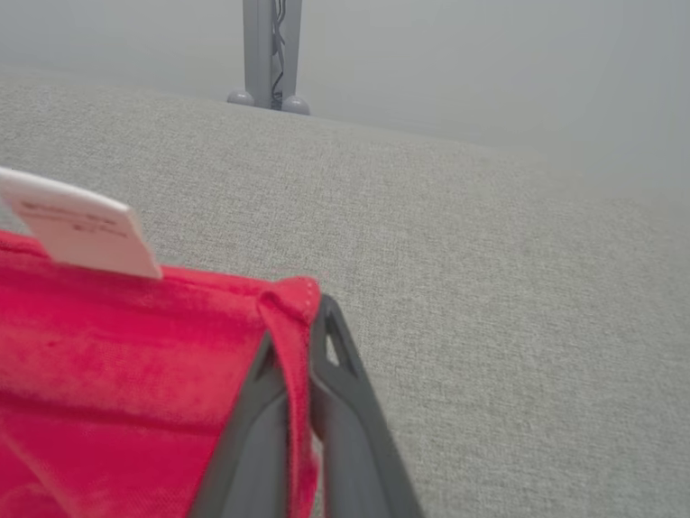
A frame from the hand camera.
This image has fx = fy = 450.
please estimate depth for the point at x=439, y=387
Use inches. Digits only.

7.0

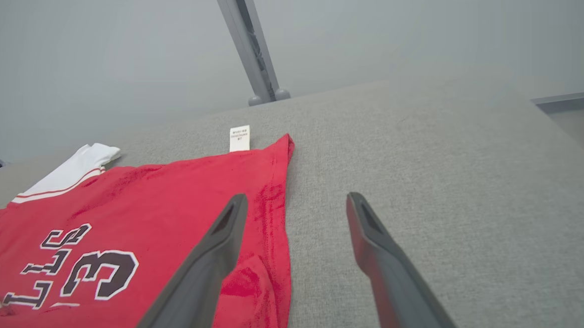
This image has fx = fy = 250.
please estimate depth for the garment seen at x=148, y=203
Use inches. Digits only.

10.5

